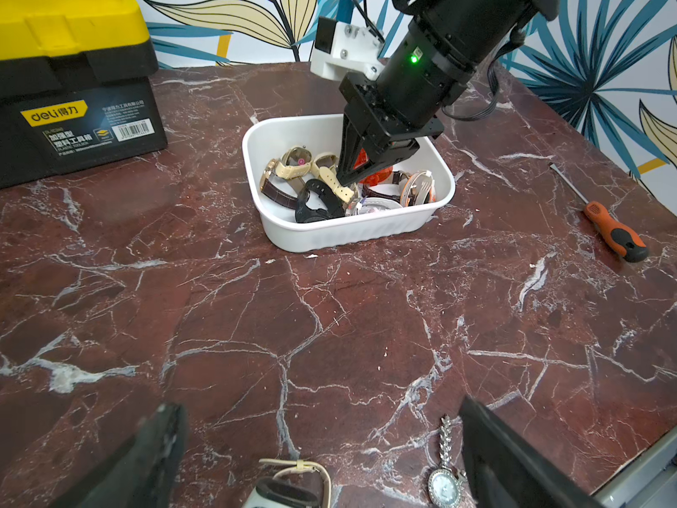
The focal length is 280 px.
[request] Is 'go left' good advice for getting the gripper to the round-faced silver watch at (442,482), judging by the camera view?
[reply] No
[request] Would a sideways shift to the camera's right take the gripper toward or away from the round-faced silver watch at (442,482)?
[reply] Toward
